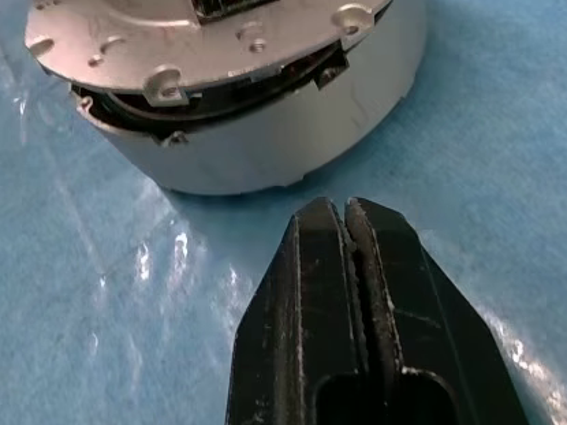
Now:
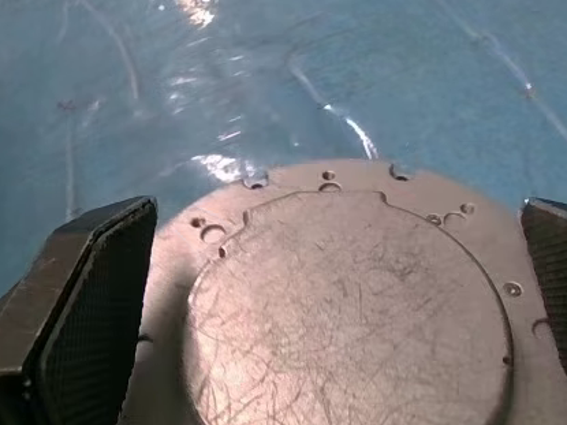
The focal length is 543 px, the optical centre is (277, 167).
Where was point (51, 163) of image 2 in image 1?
out of view
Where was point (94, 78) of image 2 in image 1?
out of view
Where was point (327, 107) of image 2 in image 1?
out of view
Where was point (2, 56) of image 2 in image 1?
out of view
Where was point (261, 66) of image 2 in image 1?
out of view
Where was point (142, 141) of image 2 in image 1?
out of view
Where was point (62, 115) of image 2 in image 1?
out of view
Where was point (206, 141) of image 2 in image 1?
out of view
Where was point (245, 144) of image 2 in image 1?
out of view
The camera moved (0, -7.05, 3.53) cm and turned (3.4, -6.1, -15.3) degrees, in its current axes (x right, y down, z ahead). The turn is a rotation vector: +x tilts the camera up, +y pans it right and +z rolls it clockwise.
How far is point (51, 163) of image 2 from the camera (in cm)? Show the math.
Same point in image 1: out of view, so can't triangulate
Depth ≈ 21.0 cm
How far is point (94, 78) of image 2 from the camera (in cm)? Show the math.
Same point in image 1: out of view, so can't triangulate
Depth ≈ 24.7 cm
